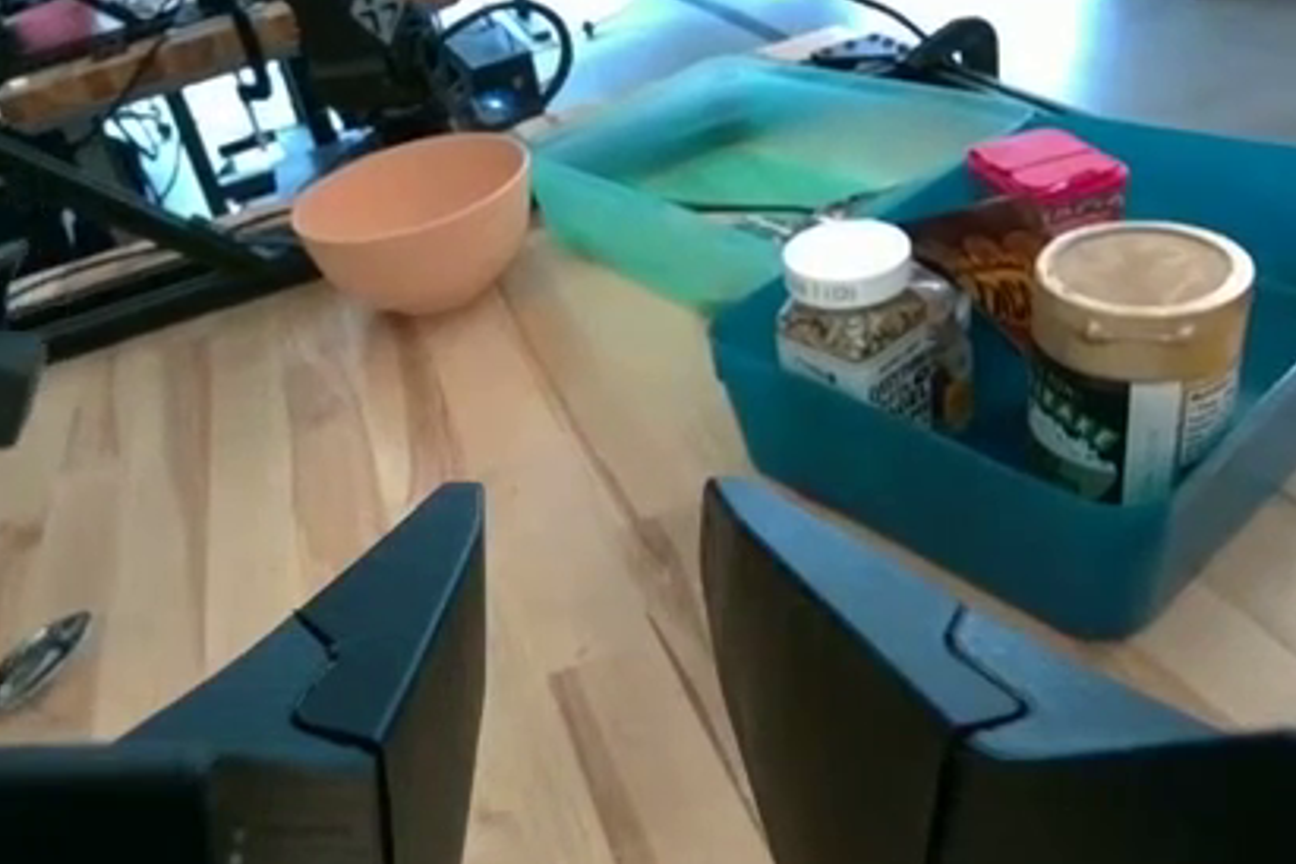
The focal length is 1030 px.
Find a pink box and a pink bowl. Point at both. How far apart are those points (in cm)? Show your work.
Pink box: pixel (1042, 165), depth ≈ 44.3 cm
Pink bowl: pixel (439, 241), depth ≈ 57.6 cm
Offset across the image ≈ 27.1 cm
Depth offset = 57.6 − 44.3 = 13.3 cm
Straight-line distance = √(offset across the image² + depth offset²) = √(27.1² + 13.3²) = 30.2 cm
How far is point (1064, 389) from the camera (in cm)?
32.4
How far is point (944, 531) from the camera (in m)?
0.364
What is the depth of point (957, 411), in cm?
40.3
